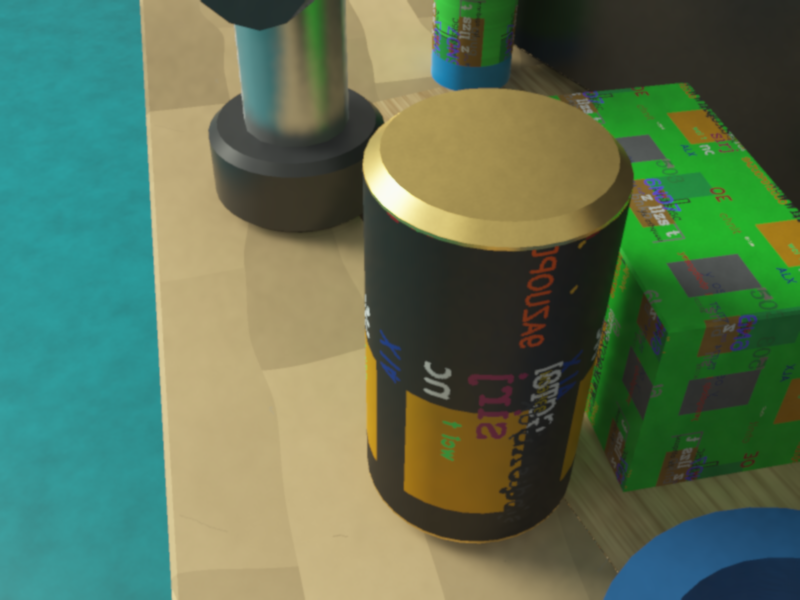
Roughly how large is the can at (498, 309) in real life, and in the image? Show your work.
True size ~ 13.1 cm
Edges: (498, 89), (498, 540)
Size in pixels = 540 - 89 = 451 px
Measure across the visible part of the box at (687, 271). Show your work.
True size ~ 14.3 cm
Edges: (665, 85), (712, 476)
Size in pixels = sqrt((712 - 665)**2 + (476 - 85)**2) = 394 px
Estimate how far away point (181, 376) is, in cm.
34.0
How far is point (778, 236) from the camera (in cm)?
28.7
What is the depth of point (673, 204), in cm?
29.8
